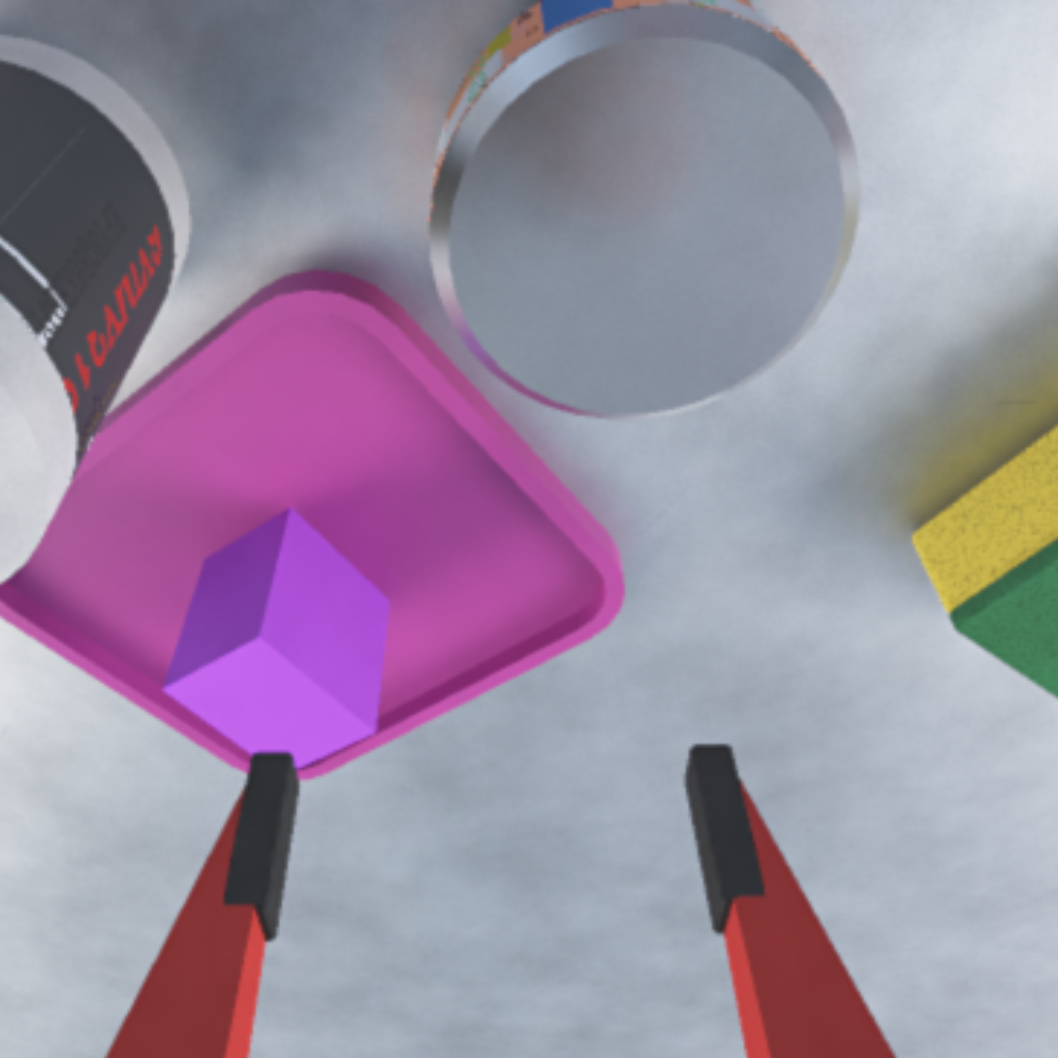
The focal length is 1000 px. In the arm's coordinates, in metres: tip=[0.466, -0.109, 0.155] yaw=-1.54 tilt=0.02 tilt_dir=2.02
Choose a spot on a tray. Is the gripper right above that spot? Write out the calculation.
Tray: at (358, 472)
Going straight down, the gripper lands at: (492, 318)
Offset right in the image ≈ -0.036 m
Offset up in the image ≈ -0.044 m
Image right, in the arm's axes = (cos(yaw), sin(yaw)) = (cos(-1.54), sin(-1.54)) = (0.031, -1.000)
Image up, in the arm's axes = (-sin(yaw), cos(yaw)) = (1.000, 0.031)
Move = offset right × image right + offset up × image up = -0.036 × (0.031, -1.000) + (-0.044) × (1.000, 0.031) = (-0.045, 0.035) m
Target = tip + move = (0.466, -0.109) + (-0.045, 0.035) = (0.421, -0.074) m
Distance to move = √((-0.045)² + 0.035²) = 0.057 m
Lined up (within 0.02 m)? 0.057 ≥ 0.02, so no
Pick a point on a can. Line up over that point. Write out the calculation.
Can: at (640, 202)
Going straight down, the gripper lands at: (492, 318)
Offset right in the image ≈ 0.029 m
Offset up in the image ≈ 0.043 m
Image right, in the arm's axes = (cos(yaw), sin(yaw)) = (cos(-1.54), sin(-1.54)) = (0.031, -1.000)
Image up, in the arm's axes = (-sin(yaw), cos(yaw)) = (1.000, 0.031)
Move = offset right × image right + offset up × image up = 0.029 × (0.031, -1.000) + 0.043 × (1.000, 0.031) = (0.044, -0.028) m
Target = tip + move = (0.466, -0.109) + (0.044, -0.028) = (0.510, -0.137) m
Distance to move = √(0.044² + (-0.028)²) = 0.052 m
Lined up already (within 0.02 m)? 0.052 ≥ 0.02, so no
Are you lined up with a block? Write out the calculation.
Block: at (283, 643)
Going straight down, the gripper lands at: (492, 318)
Offset right in the image ≈ -0.053 m
Offset up in the image ≈ -0.062 m
Image right, in the arm's axes = (cos(yaw), sin(yaw)) = (cos(-1.54), sin(-1.54)) = (0.031, -1.000)
Image up, in the arm's axes = (-sin(yaw), cos(yaw)) = (1.000, 0.031)
Move = offset right × image right + offset up × image up = -0.053 × (0.031, -1.000) + (-0.062) × (1.000, 0.031) = (-0.064, 0.051) m
Target = tip + move = (0.466, -0.109) + (-0.064, 0.051) = (0.402, -0.058) m
Distance to move = √((-0.064)² + 0.051²) = 0.082 m
Lined up (within 0.02 m)? 0.082 ≥ 0.02, so no
